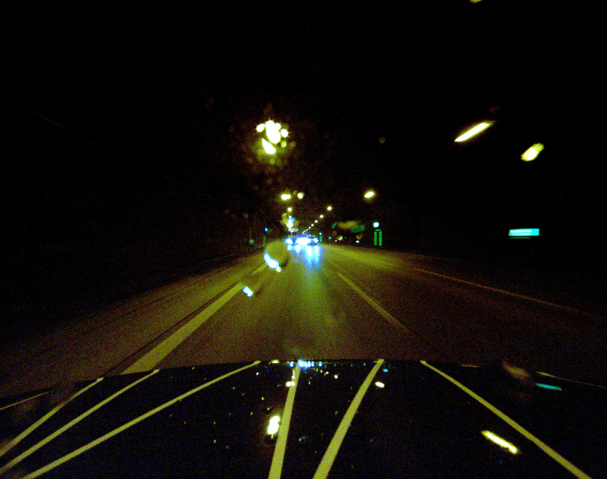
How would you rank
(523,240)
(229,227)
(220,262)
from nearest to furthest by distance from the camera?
1. (523,240)
2. (220,262)
3. (229,227)

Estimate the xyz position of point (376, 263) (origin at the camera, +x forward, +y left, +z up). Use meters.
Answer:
(14.09, -4.24, -1.40)

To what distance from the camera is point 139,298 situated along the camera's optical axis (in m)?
6.95

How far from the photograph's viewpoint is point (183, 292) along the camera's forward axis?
7718 millimetres

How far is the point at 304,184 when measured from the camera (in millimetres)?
15287

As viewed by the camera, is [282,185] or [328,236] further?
[328,236]

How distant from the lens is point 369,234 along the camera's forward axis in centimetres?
3480

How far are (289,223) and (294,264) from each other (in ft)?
187

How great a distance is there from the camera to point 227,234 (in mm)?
19120

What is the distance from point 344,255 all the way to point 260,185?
9.11 metres

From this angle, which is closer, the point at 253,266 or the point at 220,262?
the point at 253,266

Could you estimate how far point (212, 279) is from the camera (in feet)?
33.1

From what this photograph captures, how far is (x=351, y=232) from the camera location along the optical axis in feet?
151

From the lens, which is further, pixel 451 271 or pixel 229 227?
pixel 229 227

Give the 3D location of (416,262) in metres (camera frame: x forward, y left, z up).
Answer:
(13.86, -6.51, -1.35)

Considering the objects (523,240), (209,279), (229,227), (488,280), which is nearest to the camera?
(488,280)

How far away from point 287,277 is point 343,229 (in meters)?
44.3

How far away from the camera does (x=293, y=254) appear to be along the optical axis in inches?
894

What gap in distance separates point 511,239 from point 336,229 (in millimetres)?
50000

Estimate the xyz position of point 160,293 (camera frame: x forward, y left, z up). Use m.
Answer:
(7.61, 4.61, -1.73)

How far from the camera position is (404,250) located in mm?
22641

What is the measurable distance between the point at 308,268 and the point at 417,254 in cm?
1095

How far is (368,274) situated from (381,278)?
1096 mm
